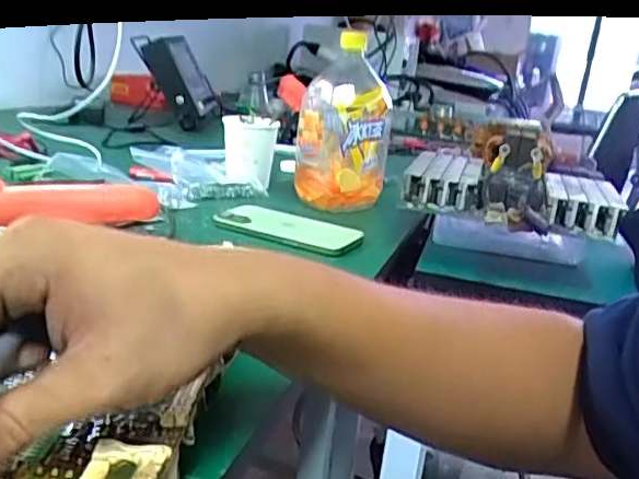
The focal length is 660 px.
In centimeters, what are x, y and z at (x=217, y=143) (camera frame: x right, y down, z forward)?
(-16.2, -15.2, 105.9)

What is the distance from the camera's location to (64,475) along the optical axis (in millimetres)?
241

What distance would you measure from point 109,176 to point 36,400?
0.474 meters

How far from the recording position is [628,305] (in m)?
0.345

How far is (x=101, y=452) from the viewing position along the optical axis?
252 mm

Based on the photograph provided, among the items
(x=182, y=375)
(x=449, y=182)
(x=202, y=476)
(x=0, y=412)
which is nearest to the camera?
(x=0, y=412)

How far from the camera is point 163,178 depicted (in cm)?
80.0

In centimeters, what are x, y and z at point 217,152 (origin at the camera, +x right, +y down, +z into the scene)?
(-15.4, -13.1, 100.9)

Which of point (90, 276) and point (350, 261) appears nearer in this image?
point (90, 276)

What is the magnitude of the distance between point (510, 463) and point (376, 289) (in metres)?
0.137

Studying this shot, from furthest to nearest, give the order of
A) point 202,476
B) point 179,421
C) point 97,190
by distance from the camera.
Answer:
point 97,190
point 202,476
point 179,421

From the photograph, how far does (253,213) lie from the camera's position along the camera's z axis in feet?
2.336

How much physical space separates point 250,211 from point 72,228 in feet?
1.598

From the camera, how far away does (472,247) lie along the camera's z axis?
745 mm

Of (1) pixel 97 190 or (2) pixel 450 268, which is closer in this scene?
(1) pixel 97 190

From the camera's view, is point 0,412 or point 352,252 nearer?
point 0,412

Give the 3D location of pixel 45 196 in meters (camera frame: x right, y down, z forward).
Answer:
(-0.223, -0.035, 0.551)

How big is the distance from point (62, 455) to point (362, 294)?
140 millimetres

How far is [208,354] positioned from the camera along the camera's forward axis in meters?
0.249

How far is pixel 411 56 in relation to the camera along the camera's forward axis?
243.3 centimetres

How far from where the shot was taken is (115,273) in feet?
0.763

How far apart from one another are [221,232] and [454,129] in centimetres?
106.0

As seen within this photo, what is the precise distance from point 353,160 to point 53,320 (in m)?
0.555
